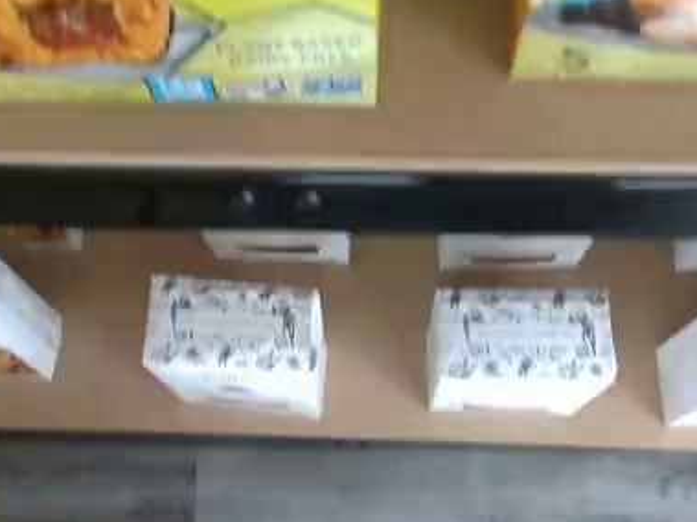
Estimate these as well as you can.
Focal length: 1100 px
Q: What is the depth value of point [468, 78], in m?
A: 0.329 m.
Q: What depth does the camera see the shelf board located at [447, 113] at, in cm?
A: 32.5 cm.
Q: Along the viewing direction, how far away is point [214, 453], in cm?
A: 101.3 cm.
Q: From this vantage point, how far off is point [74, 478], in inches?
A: 39.8 in.
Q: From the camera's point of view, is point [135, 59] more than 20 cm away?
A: Yes.
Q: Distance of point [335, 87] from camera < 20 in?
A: Yes.
